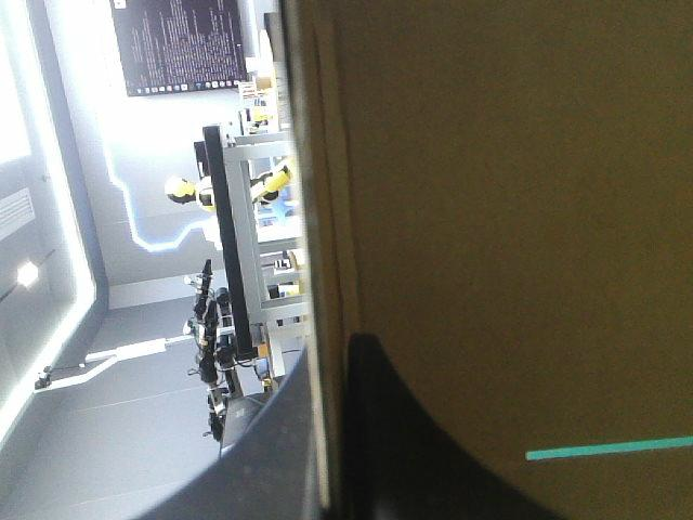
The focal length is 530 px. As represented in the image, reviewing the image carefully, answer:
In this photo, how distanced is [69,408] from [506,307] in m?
4.499

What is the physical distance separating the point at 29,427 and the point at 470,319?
14.457 ft

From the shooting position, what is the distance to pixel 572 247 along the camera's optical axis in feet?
0.476

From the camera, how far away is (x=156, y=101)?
4714mm

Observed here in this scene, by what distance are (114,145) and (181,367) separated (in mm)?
2048

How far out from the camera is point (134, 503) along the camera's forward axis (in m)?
3.280

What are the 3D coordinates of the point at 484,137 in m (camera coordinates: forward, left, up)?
(0.139, -0.037, 0.025)

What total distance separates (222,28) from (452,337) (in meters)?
4.937

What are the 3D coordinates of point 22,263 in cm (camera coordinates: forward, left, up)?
(402.9, 238.1, -22.8)

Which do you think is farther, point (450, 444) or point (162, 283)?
point (162, 283)

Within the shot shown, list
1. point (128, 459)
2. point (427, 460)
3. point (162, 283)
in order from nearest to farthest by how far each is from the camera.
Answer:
point (427, 460) → point (128, 459) → point (162, 283)

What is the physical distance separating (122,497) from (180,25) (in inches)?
141.72

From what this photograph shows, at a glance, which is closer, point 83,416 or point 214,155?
point 214,155

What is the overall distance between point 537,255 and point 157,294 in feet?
17.834

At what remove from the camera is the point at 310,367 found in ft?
0.319

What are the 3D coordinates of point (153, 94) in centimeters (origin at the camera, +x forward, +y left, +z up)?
(469.5, 164.5, 120.8)

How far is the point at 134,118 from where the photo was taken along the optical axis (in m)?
4.729

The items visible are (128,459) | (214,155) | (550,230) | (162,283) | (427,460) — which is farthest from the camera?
(162,283)

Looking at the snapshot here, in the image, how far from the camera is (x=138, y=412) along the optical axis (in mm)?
3909

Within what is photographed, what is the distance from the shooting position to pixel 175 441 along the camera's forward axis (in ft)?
12.042

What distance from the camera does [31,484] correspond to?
11.214 feet

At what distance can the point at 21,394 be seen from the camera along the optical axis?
3816 millimetres

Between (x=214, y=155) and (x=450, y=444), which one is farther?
(x=214, y=155)
